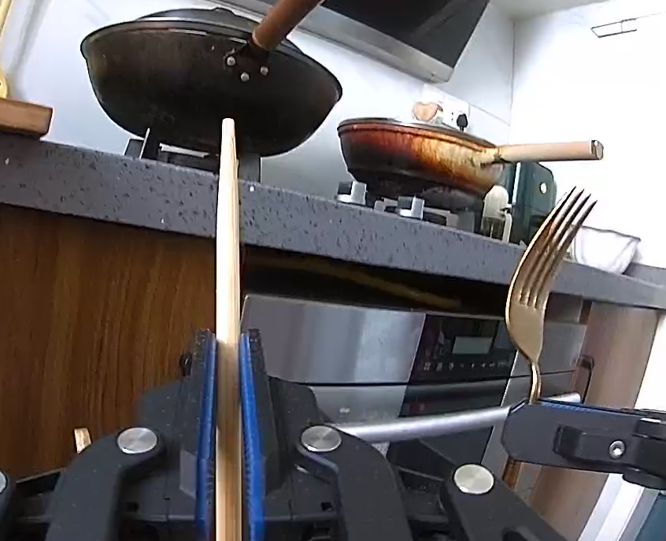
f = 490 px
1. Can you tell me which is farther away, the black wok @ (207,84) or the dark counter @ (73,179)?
the black wok
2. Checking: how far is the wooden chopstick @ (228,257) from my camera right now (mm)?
132 mm
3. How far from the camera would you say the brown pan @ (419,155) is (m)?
0.743 m
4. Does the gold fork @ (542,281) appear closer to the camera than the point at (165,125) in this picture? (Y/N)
Y
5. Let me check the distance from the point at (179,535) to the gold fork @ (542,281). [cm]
14.0 cm
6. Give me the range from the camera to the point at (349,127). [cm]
81.5 cm
